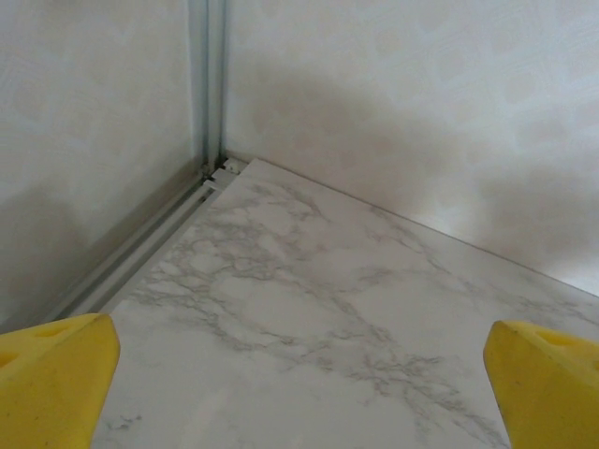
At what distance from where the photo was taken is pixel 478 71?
0.33 m

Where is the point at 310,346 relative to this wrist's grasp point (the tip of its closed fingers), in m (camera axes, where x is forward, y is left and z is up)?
(0.237, -0.010, -0.083)

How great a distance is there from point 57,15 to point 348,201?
344mm

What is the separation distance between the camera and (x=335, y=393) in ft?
1.01

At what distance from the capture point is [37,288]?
34.1 cm

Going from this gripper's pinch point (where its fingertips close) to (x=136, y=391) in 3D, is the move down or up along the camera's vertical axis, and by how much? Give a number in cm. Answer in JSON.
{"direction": "down", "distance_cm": 10.2}

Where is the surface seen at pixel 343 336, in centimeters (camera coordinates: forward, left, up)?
(34.5, -4.2, -10.7)

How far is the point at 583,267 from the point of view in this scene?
0.42 meters

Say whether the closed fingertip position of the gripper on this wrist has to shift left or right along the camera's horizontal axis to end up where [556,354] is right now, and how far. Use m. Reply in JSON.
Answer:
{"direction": "right", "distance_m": 0.050}

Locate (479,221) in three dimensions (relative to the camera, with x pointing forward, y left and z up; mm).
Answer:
(433, -215, 2)

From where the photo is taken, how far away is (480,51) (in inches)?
12.74

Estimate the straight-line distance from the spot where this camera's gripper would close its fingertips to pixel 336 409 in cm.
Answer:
24.0

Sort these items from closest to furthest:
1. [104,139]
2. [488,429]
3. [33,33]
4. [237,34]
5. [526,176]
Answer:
[33,33]
[488,429]
[104,139]
[526,176]
[237,34]

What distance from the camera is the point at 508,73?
0.33m

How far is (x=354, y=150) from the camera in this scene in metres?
0.44

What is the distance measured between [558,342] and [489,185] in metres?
0.36

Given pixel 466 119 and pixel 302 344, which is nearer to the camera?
pixel 302 344

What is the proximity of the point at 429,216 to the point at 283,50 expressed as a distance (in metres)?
0.26

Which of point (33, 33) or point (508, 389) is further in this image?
point (33, 33)

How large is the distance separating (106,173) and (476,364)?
409 millimetres

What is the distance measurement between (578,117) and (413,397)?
288 millimetres

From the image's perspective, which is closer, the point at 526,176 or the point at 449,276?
the point at 526,176

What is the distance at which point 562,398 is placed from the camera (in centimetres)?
6.8

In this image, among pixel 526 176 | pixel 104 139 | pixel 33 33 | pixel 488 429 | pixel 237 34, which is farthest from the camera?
pixel 237 34

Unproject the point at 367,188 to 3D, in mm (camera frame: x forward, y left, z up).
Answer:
(471, -89, 44)

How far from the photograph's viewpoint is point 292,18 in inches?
14.73

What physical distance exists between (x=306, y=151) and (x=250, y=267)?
17.7cm
